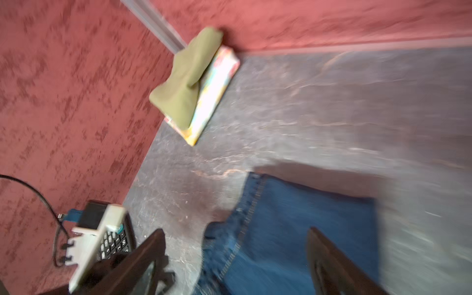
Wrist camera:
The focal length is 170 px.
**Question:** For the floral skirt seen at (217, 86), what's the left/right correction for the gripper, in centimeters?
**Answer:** Just about 4.1 cm left.

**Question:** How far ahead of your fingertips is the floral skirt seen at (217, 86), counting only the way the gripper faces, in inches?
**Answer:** The floral skirt seen at (217, 86) is 14.0 in ahead.

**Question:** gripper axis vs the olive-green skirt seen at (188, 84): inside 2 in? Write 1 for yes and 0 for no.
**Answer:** 0

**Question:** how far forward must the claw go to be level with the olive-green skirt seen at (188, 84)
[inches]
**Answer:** About 13.4 in along the axis.

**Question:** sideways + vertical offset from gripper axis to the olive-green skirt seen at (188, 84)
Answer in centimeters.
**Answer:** The in-plane displacement from the gripper axis to the olive-green skirt seen at (188, 84) amounts to 10.6 cm left and 3.2 cm up.

